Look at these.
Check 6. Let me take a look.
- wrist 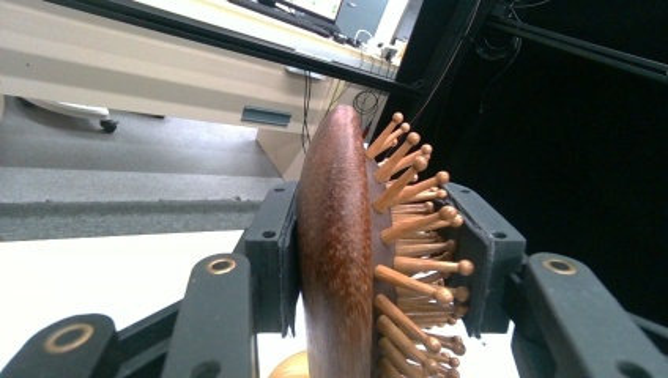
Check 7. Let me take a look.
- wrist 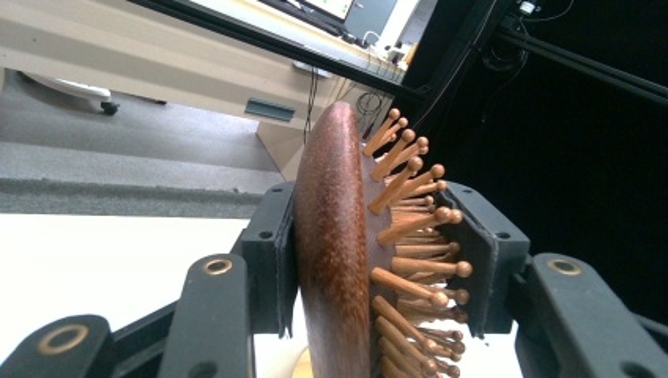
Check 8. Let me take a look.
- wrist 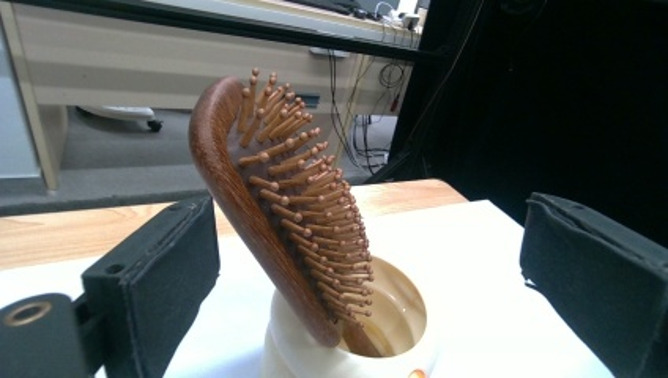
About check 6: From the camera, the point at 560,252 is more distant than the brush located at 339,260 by 1.030 meters.
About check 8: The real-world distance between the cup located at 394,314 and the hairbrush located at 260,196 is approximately 0.148 meters.
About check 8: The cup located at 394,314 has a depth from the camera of 0.223 meters.
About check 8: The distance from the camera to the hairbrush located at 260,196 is 0.115 meters.
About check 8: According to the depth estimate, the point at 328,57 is 1.420 meters from the camera.
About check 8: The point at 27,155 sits 1.118 meters from the camera.
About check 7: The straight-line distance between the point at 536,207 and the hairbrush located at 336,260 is 1.304 meters.
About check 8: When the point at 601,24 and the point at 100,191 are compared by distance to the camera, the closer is the point at 601,24.
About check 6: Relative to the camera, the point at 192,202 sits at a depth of 1.377 meters.
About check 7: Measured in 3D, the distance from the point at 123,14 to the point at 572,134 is 1.434 meters.
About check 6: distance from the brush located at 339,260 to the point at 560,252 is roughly 1.279 meters
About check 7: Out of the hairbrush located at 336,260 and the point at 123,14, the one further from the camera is the point at 123,14.
